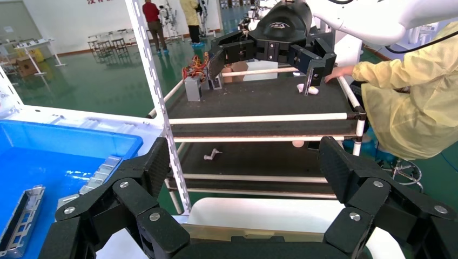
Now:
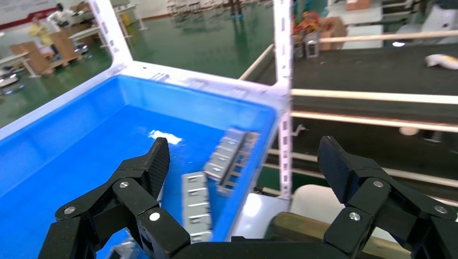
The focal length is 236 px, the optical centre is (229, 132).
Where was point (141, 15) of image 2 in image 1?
[57, 50]
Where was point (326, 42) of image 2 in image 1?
[228, 76]
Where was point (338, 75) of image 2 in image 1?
[236, 103]
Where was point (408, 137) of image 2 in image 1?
[298, 148]
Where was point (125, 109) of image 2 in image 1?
[11, 151]
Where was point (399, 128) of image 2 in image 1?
[292, 142]
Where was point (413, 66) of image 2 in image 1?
[289, 93]
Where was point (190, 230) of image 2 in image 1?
hidden
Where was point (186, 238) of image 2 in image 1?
on the gripper
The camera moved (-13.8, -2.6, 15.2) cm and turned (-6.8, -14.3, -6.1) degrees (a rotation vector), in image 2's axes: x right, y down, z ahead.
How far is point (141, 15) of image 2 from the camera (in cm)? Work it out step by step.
Match in image 1: (57, 50)
Lens distortion: small
Corrected for the turn = (57, 50) rotated by (6.8, 14.3, 6.1) degrees = (138, 17)
Shift in x = 138 − 141 = -3 px, too small to triangulate
Depth ≈ 583.9 cm
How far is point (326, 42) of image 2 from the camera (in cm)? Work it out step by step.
Match in image 1: (228, 76)
Lens distortion: small
Corrected for the turn = (228, 76) rotated by (6.8, 14.3, 6.1) degrees = (297, 46)
Shift in x = 297 − 326 = -29 px
Pixels from centre = 297 − 229 = 68 px
Depth = (focal length × move right − pixels from centre × move ahead) / shift = (236 × (-13.8) − 68 × 15.2) / (-29) = (-3256.8 − 1033.6) / (-29) = -4290.4 / (-29) = 147.9 cm
